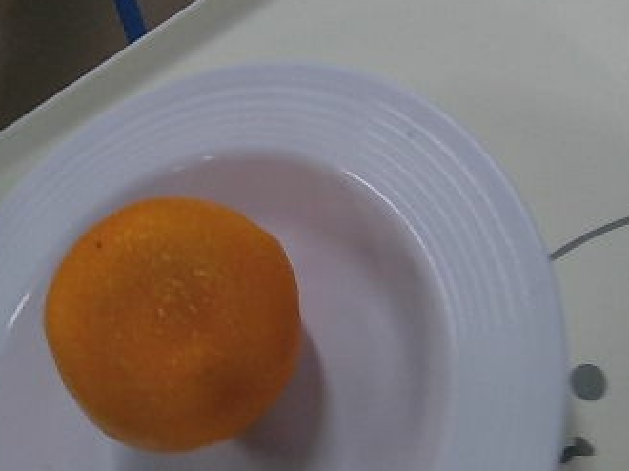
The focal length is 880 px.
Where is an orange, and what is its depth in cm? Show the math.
Pixel: (172, 321)
Edge pixels: (55, 362), (295, 282)
Size in the image = √((295 - 55)² + (362 - 282)²) = 253 px
Real size ≈ 6.6 cm
Depth = focal length · real size / size in the image = 880 · 6.6 / 253 = 23.0 cm
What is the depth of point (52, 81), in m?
0.403
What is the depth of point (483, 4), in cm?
29.8
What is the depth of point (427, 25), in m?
0.306
